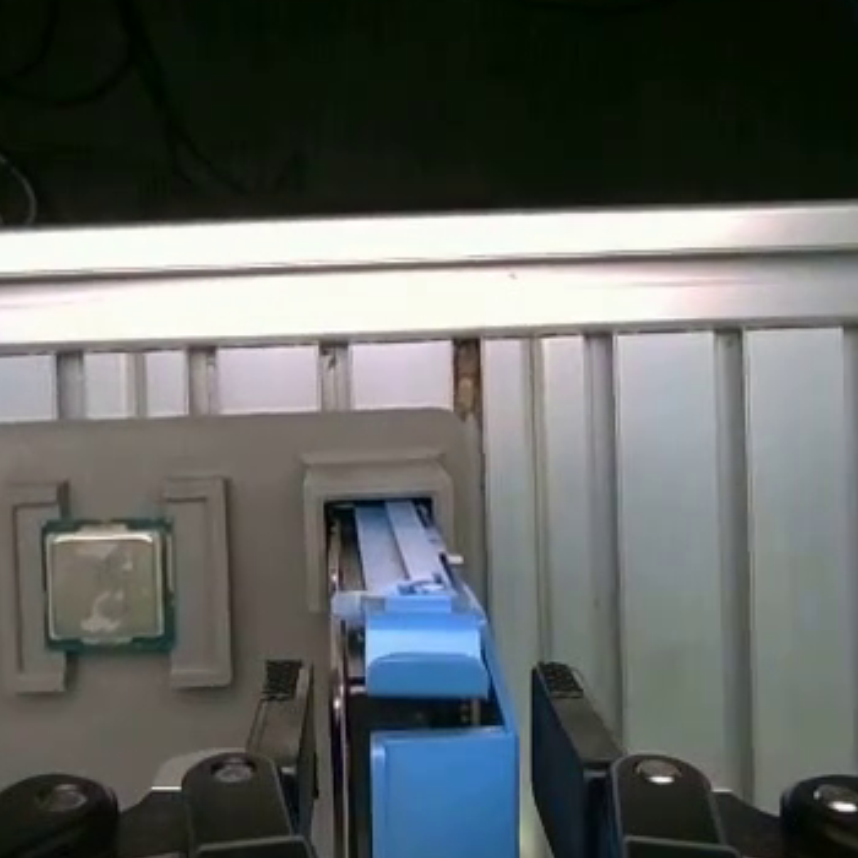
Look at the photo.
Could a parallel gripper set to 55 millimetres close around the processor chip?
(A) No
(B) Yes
B
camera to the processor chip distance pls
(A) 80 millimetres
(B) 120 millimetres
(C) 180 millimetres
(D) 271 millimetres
D
